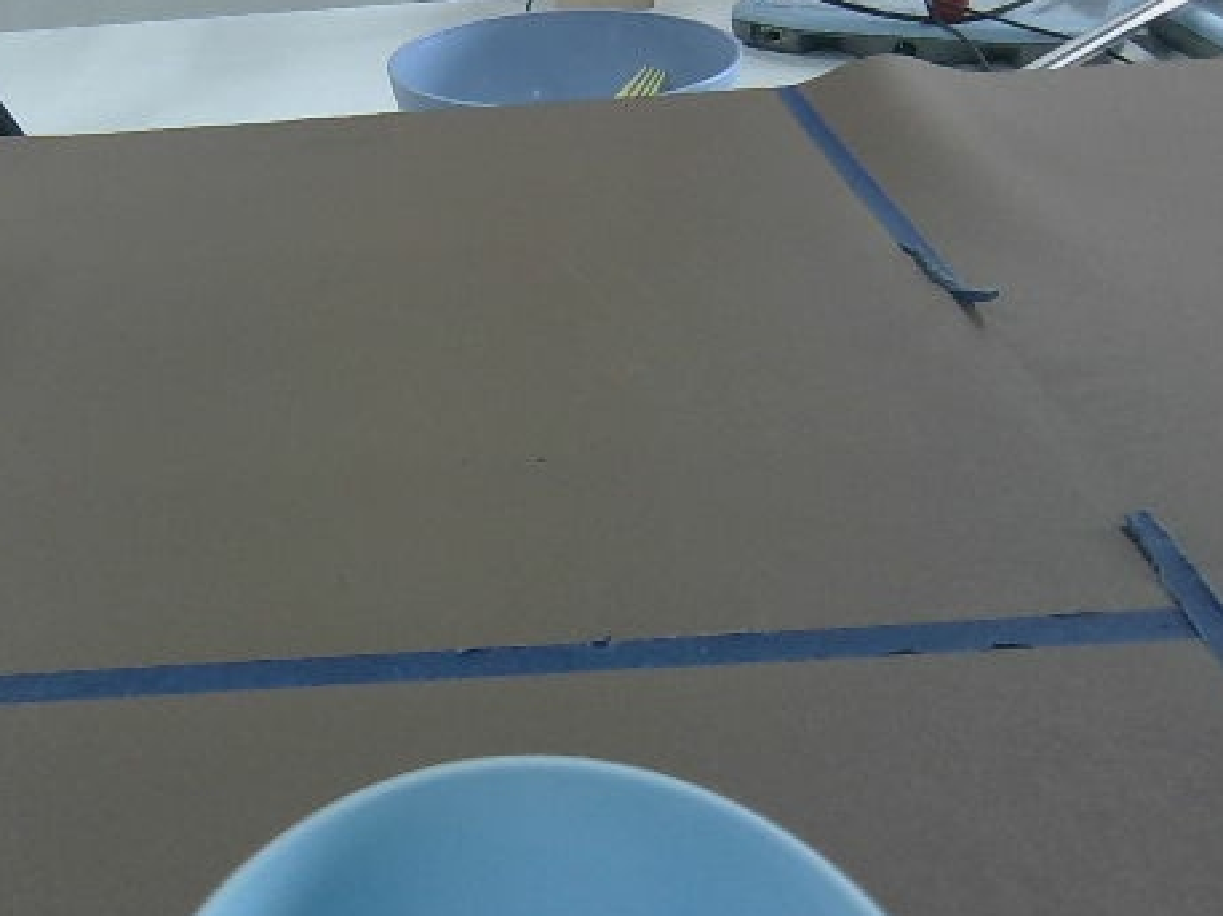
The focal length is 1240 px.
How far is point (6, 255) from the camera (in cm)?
49.3
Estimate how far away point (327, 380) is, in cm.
39.2
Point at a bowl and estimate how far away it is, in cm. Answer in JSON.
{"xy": [575, 54], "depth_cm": 76.9}
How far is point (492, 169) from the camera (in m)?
0.536
